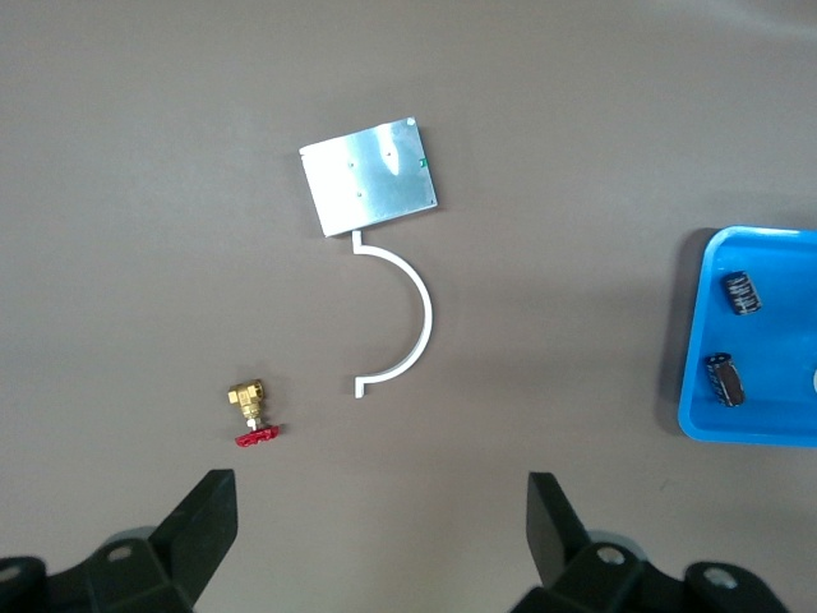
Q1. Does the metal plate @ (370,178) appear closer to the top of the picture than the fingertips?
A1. Yes

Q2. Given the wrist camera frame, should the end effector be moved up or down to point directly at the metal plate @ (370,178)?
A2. Up

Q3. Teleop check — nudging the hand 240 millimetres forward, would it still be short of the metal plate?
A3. Yes

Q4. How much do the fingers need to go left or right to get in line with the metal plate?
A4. Left: 36 millimetres

